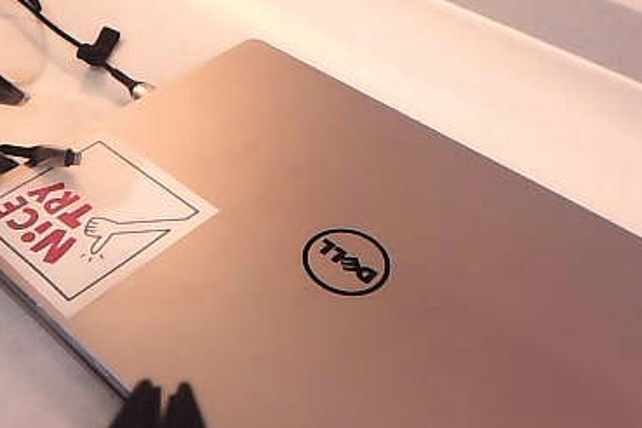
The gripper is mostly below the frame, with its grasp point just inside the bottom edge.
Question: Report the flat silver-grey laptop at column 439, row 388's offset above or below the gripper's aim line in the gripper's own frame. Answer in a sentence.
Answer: Go 176 mm down.

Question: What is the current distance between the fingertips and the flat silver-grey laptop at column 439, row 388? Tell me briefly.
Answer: About 245 mm straight-line.

